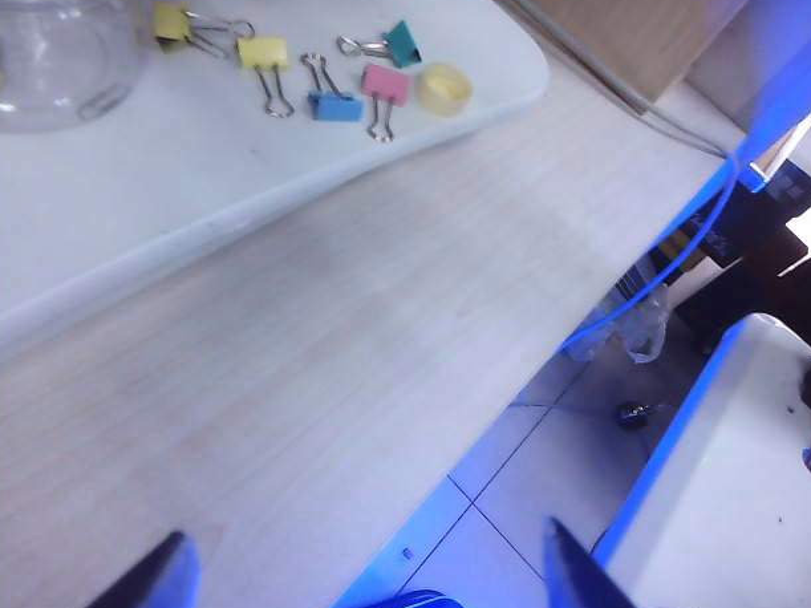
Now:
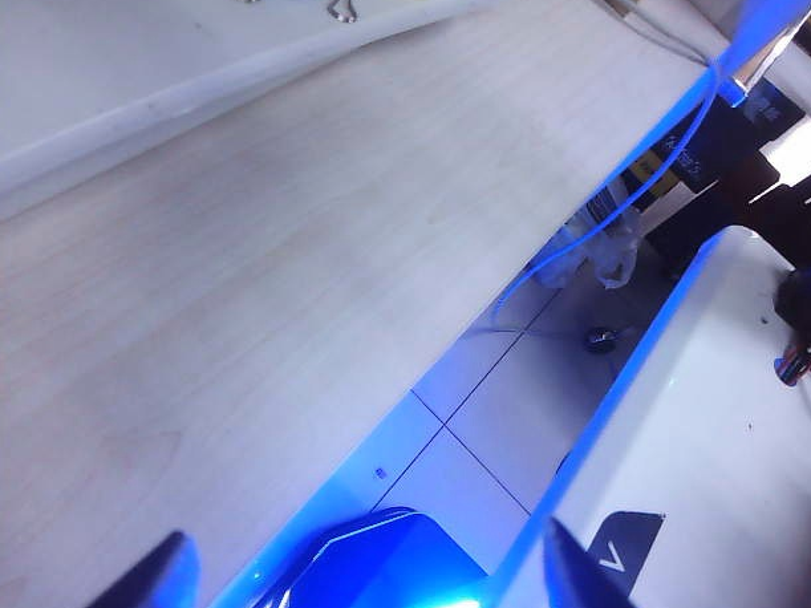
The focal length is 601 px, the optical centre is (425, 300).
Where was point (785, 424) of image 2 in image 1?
out of view
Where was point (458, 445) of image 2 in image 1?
[487, 525]
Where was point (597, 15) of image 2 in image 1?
[616, 114]
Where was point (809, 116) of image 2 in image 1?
out of view
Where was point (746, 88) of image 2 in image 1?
[765, 174]
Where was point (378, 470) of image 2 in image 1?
[405, 550]
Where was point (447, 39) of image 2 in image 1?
[475, 143]
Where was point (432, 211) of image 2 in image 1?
[461, 305]
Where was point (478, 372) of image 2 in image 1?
[507, 447]
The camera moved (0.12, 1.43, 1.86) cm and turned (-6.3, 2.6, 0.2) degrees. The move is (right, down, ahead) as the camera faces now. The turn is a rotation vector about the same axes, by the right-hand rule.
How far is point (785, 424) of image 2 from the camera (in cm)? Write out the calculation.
Match in image 1: out of view, so can't triangulate
Estimated depth ≈ 37.2 cm
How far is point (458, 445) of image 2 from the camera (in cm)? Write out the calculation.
Match in image 1: (487, 525)
Lens distortion: small
Without the rotation = (487, 525) rotated by (6.3, -2.6, -0.2) degrees = (459, 452)
Parallax in y = 452 - 445 = 7 px, too small to triangulate
Estimated depth ≈ 109.8 cm
